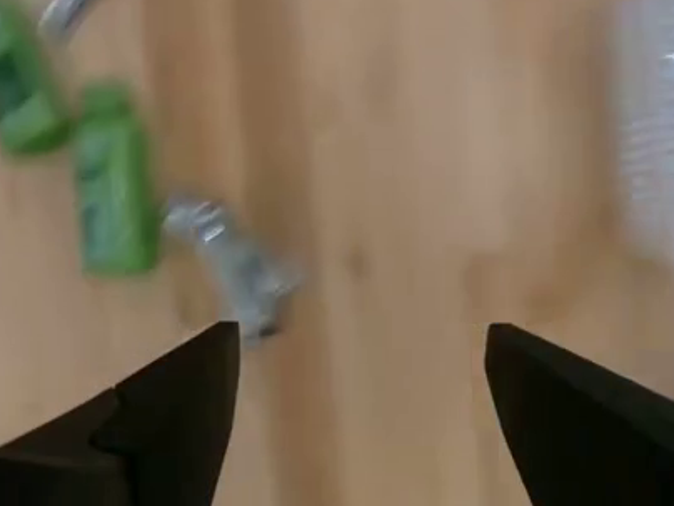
(1) With pixel columns counted from the left edge, is the centre column minus the bottles at x=112, y=182's column positive or negative?
Solution: positive
(2) If the bottles at x=112, y=182 gets towed away from the middle of the image, which side goes last, right or left?
Solution: right
